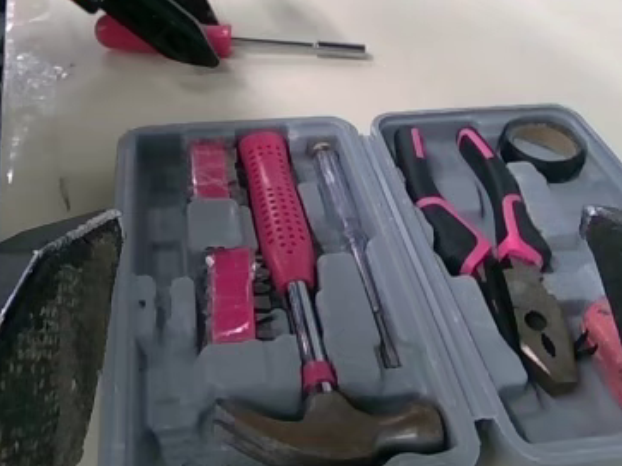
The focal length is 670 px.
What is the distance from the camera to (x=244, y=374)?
240mm

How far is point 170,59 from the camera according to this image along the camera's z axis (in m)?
0.422

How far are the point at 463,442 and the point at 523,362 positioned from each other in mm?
45

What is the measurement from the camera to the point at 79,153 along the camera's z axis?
13.99 inches

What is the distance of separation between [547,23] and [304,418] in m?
0.399

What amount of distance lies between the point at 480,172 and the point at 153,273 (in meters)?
0.160

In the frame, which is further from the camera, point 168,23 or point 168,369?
point 168,23

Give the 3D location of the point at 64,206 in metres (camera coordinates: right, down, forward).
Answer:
(-0.121, -0.014, 0.325)

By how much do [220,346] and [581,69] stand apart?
339 mm

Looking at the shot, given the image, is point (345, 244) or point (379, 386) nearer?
point (379, 386)

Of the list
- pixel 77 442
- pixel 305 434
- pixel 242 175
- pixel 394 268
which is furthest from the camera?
pixel 242 175

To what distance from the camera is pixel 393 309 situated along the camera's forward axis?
10.41 inches

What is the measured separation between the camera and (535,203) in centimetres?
31.8

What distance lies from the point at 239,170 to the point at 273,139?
2.4 cm

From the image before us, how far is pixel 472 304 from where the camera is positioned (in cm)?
26.8

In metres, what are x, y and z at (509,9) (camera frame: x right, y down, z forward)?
(0.155, -0.176, 0.520)

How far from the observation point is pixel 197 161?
0.324m

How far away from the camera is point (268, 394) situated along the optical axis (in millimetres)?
236

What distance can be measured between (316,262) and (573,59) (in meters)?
0.290

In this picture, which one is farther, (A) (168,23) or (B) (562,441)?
(A) (168,23)

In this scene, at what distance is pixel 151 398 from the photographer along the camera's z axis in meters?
0.239

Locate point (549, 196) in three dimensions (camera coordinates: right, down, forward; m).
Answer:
(0.113, -0.018, 0.322)

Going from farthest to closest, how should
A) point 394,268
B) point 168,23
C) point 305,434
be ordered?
1. point 168,23
2. point 394,268
3. point 305,434
